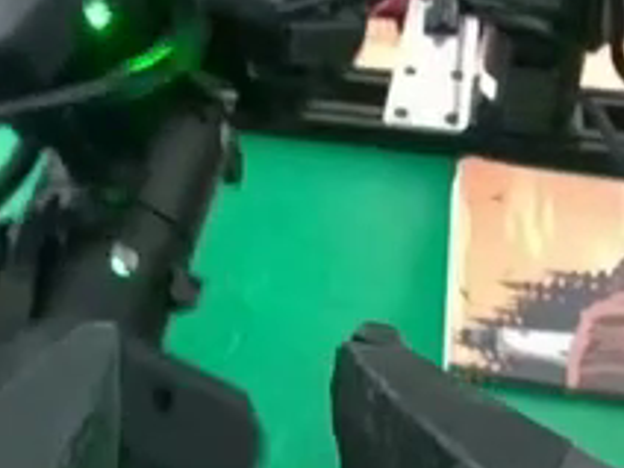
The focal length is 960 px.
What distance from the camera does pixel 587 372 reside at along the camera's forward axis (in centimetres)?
46.9

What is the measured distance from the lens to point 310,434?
1.437 feet

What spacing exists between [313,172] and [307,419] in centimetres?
18.9

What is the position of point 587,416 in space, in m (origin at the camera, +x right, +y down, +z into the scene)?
(0.118, 0.080, 0.454)

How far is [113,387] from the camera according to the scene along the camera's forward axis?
91 millimetres

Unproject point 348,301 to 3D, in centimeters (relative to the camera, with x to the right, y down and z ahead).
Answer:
(1.6, 3.5, 50.4)

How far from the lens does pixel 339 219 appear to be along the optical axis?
55.5 centimetres

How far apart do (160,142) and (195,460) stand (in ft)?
0.368

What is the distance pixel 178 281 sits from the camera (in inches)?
11.56

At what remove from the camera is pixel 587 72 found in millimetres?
648

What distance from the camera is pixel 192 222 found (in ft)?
0.991

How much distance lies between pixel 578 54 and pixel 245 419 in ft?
1.336

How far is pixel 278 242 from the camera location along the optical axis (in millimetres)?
538

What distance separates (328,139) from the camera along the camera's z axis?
61.4 centimetres

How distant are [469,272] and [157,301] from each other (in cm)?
26.0

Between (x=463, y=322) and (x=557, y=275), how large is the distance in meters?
0.062

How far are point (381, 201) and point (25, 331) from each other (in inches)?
12.99

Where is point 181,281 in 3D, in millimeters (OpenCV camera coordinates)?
(-41, 15, 295)
